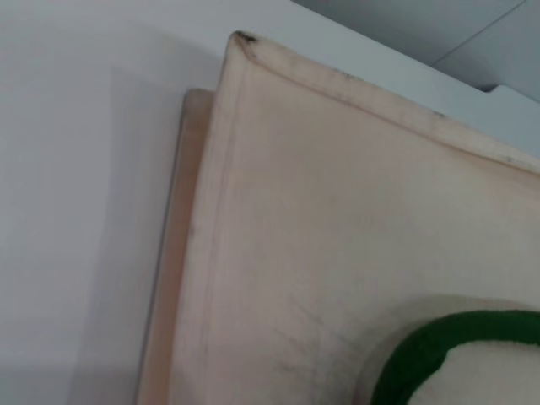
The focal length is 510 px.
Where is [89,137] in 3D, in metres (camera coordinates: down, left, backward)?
(-0.032, 0.082, -0.243)

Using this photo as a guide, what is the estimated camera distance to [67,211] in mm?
227

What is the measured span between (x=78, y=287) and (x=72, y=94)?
0.305 ft

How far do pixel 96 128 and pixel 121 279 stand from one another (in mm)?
74

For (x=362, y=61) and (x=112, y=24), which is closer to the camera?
(x=112, y=24)

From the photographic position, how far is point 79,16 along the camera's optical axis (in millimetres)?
264

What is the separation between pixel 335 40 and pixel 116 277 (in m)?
0.238

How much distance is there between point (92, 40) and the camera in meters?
0.263

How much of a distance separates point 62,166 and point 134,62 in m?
0.074

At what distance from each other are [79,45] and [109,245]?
0.341 ft

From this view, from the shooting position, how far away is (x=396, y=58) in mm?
409

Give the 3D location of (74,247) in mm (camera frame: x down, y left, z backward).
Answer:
(19, 82, -223)

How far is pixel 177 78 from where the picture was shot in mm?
285

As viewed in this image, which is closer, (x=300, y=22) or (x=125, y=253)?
(x=125, y=253)

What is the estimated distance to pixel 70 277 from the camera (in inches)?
8.57

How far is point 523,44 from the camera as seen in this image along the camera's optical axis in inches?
16.79

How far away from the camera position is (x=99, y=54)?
0.860ft

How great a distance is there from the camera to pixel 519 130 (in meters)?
0.478

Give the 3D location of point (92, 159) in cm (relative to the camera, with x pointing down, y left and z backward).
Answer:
(-2.1, 8.0, -24.1)

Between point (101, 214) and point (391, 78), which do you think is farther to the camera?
point (391, 78)

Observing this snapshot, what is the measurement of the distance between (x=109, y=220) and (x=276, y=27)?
0.603 feet
